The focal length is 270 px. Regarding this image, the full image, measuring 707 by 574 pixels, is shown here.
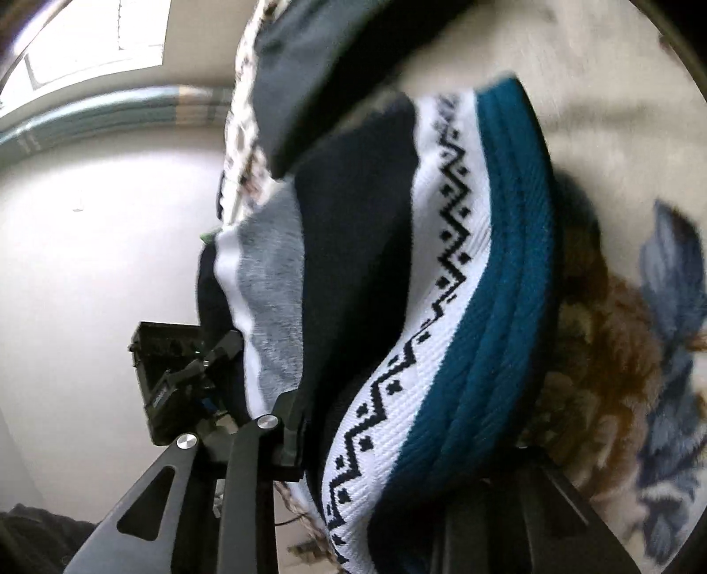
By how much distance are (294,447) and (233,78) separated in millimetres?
1869

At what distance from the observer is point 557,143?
8.1 cm

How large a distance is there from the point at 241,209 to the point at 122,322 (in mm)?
1514

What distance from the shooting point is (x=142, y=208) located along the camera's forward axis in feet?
4.30

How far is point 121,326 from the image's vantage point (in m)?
1.30

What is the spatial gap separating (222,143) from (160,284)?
1.07 m

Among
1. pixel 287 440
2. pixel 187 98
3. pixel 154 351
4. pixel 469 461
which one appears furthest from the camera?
pixel 187 98

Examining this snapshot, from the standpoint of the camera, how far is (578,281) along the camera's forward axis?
85 millimetres

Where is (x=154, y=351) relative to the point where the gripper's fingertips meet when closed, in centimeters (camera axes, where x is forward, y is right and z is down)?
(5.9, -17.0, 0.8)

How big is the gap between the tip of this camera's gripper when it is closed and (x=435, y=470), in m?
0.08

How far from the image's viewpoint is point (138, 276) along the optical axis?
1.36 m

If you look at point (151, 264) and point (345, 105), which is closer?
point (345, 105)

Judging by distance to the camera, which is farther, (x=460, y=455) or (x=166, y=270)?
(x=166, y=270)

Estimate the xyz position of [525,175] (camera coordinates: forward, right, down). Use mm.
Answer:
(51, 43, -30)

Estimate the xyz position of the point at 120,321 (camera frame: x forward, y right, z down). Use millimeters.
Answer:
(1296, -1492, 143)

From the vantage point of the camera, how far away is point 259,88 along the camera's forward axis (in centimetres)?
28.0

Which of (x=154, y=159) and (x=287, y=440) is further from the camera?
(x=154, y=159)

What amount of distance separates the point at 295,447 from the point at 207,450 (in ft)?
0.10

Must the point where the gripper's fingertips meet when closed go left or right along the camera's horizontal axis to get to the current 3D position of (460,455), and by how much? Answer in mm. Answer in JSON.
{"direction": "right", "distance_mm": 23}

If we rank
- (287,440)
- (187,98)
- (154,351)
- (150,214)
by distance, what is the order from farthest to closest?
(150,214), (187,98), (154,351), (287,440)

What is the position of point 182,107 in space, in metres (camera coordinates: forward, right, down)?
(1.106, -1.029, -1.176)

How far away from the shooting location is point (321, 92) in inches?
7.04

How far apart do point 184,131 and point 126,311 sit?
1.28m

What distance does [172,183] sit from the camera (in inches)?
55.71

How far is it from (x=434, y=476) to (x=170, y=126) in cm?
208.0

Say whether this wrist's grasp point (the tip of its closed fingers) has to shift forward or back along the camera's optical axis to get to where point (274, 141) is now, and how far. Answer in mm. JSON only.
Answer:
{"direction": "forward", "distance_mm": 135}

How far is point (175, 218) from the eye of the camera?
4.786 ft
